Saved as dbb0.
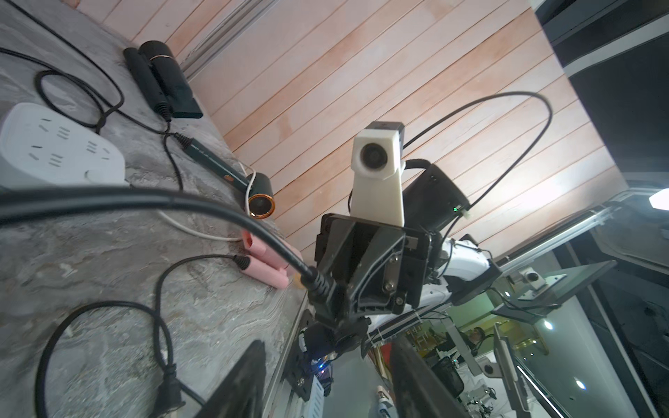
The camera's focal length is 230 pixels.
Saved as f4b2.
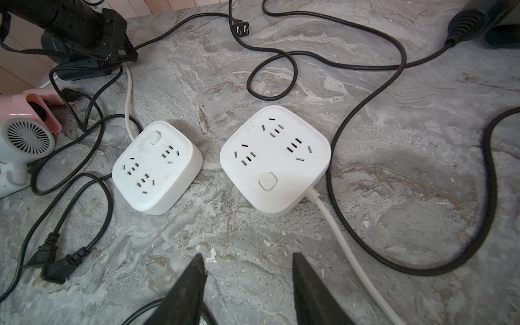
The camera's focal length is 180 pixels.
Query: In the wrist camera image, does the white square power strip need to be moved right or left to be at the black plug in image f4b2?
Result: left
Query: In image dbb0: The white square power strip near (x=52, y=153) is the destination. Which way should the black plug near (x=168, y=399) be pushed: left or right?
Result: left
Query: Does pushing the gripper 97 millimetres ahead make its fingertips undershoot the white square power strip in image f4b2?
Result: yes
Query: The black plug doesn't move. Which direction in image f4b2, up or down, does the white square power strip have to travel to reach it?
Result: down
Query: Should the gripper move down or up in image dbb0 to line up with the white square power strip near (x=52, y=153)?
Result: up
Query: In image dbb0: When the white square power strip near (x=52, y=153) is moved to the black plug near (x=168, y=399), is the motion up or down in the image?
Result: down
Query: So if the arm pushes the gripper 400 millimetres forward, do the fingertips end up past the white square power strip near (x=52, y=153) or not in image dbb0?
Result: yes
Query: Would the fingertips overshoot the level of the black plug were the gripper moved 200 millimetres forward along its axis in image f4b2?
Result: yes
